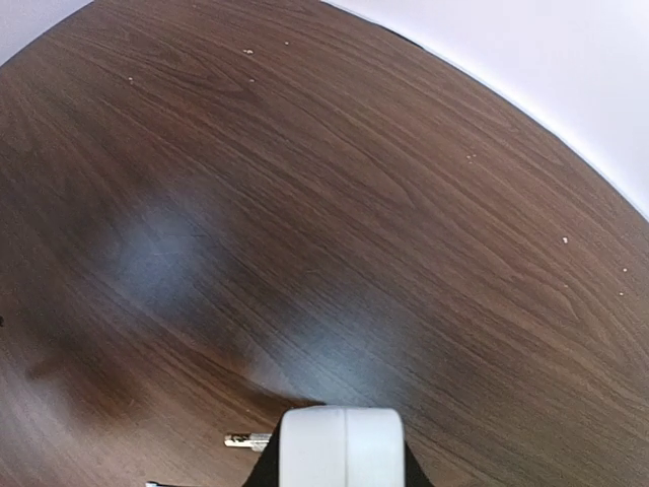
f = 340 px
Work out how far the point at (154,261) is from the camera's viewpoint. 241 mm
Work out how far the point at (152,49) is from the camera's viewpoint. 341 mm
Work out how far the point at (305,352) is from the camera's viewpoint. 232 mm
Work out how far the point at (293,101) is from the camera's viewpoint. 327 mm
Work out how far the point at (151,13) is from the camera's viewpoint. 377 mm
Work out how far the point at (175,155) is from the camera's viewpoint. 282 mm
